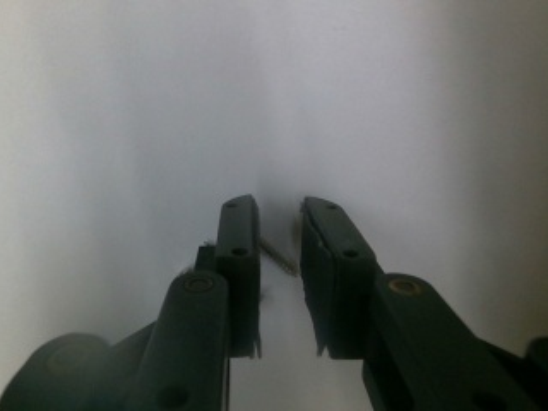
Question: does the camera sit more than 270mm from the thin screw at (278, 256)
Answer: No.

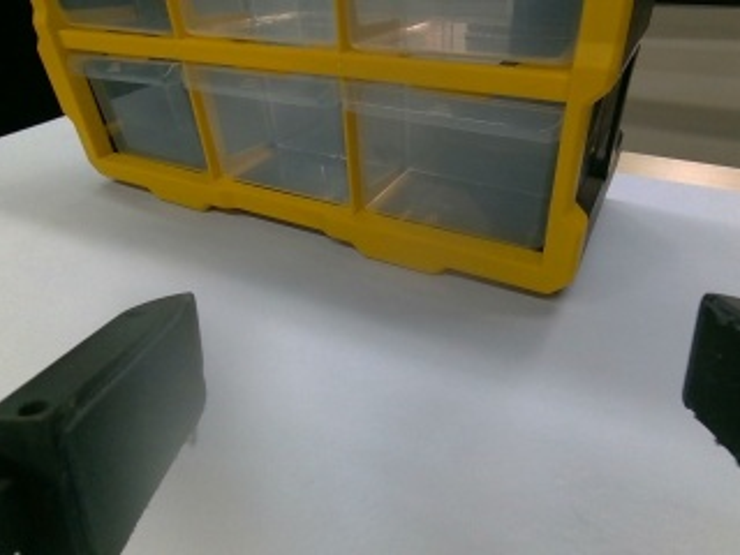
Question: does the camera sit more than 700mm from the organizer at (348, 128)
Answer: No.

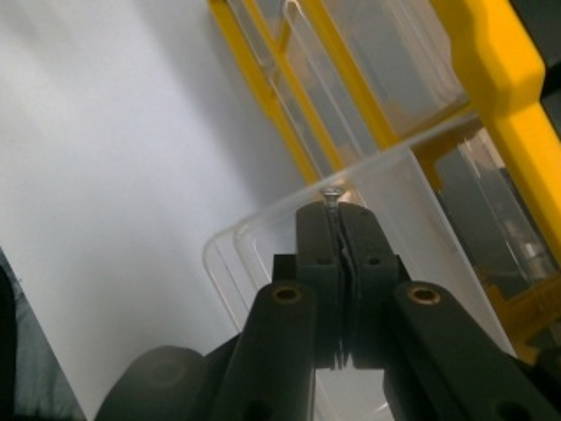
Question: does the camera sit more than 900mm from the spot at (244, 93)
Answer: No.

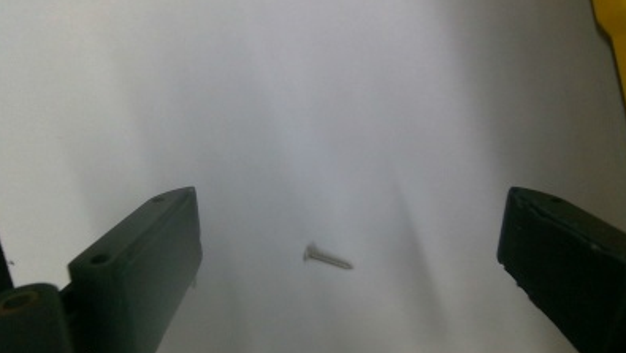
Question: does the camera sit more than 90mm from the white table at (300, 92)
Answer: Yes.

